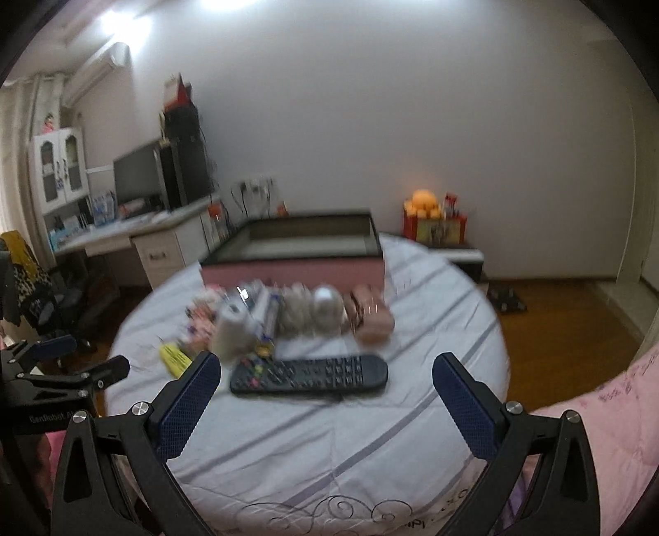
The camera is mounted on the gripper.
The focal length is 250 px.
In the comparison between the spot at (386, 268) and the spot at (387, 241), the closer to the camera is the spot at (386, 268).
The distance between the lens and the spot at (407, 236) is 135.5 cm.
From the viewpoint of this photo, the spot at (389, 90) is 106.2 cm away.
